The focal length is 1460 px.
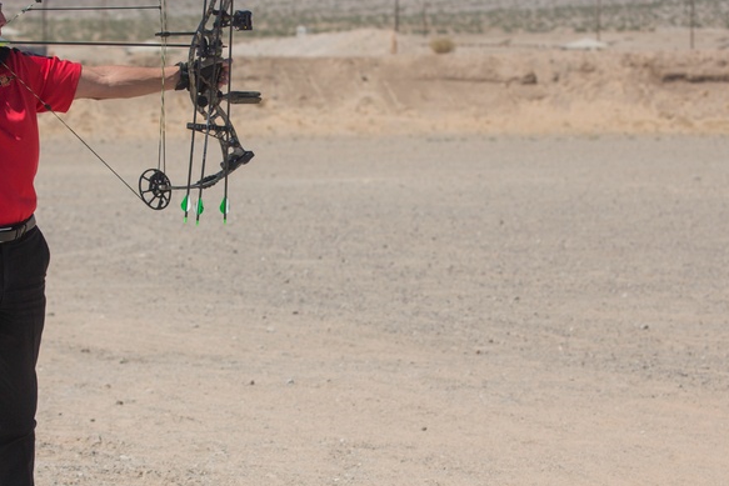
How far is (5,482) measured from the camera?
5.33 meters

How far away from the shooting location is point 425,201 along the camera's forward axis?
17.7 metres

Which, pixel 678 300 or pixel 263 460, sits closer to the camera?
pixel 263 460

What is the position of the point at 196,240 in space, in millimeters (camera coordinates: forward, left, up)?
(14813, 1695, 26)

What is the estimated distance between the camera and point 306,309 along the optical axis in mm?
11565

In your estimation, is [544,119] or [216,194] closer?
[216,194]

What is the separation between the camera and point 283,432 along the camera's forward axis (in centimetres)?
788

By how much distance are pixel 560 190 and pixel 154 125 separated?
1233 centimetres

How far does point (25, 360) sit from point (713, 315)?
7202 millimetres

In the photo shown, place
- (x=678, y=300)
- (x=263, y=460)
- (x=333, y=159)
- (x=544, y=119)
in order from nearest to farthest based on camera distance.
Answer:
1. (x=263, y=460)
2. (x=678, y=300)
3. (x=333, y=159)
4. (x=544, y=119)

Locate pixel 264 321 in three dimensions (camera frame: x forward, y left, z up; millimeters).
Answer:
(11099, 757, -595)

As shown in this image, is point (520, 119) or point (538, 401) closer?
point (538, 401)

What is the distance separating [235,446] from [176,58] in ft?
82.3

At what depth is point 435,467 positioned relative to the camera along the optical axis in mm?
7248

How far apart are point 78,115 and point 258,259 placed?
15.3m

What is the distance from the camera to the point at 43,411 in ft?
27.0

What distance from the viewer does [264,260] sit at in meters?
13.7

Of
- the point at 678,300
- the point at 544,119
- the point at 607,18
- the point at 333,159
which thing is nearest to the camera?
the point at 678,300

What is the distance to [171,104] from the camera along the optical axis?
2988 cm

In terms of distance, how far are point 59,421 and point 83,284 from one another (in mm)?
4815

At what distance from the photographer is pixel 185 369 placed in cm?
949

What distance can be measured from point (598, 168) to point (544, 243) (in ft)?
24.0

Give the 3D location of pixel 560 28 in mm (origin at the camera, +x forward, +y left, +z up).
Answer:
(60845, -8201, 8981)
